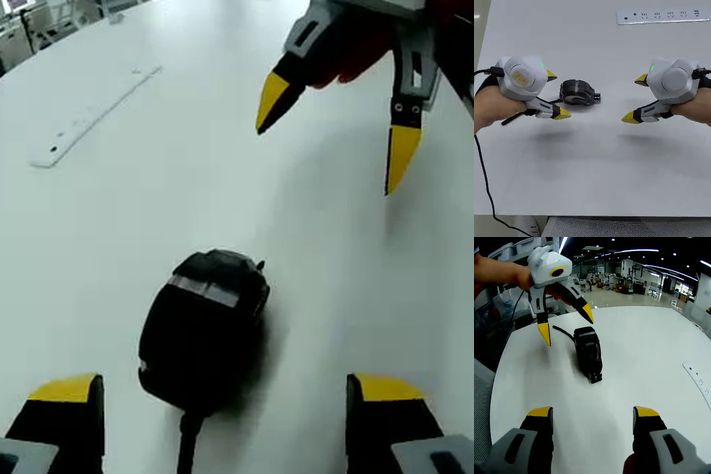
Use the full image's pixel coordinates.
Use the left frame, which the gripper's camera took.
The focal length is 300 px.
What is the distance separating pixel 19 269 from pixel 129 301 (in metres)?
0.126

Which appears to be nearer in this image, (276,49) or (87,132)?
(87,132)

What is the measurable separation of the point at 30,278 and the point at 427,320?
1.103 feet

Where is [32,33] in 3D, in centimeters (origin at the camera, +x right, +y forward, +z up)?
(-237.7, 228.4, 233.0)

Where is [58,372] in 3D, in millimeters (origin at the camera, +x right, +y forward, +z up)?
(-132, 179, -100)

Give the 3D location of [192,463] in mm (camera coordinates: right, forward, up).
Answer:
(-28, 148, -140)

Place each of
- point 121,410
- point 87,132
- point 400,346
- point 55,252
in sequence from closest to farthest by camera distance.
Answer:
1. point 121,410
2. point 400,346
3. point 55,252
4. point 87,132

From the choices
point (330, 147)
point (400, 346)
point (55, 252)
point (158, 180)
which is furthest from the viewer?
point (330, 147)

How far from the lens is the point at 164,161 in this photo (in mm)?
306

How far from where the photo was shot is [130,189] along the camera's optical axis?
0.928 ft

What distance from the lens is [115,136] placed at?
1.117 ft

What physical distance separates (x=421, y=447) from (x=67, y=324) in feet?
0.762

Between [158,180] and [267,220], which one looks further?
[158,180]

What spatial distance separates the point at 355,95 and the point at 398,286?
0.320m

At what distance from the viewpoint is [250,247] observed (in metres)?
0.241

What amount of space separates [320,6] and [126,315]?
27.6 cm

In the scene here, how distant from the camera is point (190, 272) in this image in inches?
5.45

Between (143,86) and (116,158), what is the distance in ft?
0.610

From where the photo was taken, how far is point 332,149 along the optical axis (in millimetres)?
316

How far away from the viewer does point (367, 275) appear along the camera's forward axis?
0.732 feet

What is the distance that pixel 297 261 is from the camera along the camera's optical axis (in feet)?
0.761

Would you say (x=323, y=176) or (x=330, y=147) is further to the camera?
(x=330, y=147)

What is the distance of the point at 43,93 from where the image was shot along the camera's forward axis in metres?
0.458
